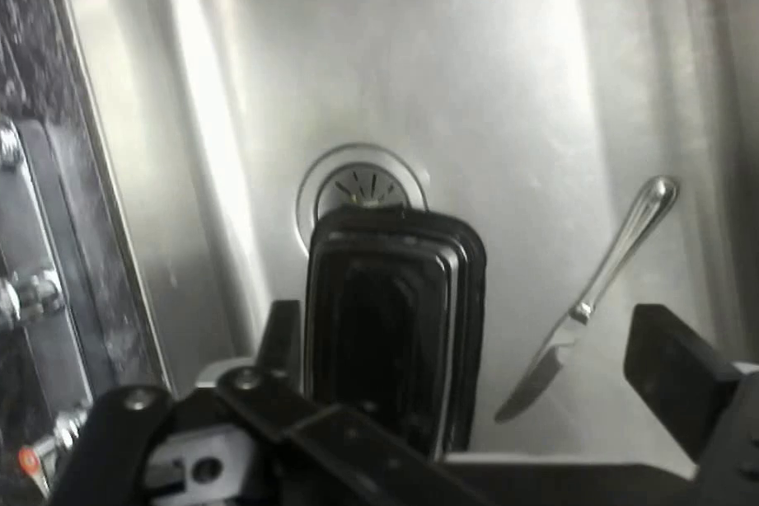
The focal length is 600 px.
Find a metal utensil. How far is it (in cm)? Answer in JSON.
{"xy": [658, 194], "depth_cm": 42.4}
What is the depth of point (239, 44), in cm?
51.6
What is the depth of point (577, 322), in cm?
46.3
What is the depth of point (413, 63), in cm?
47.0
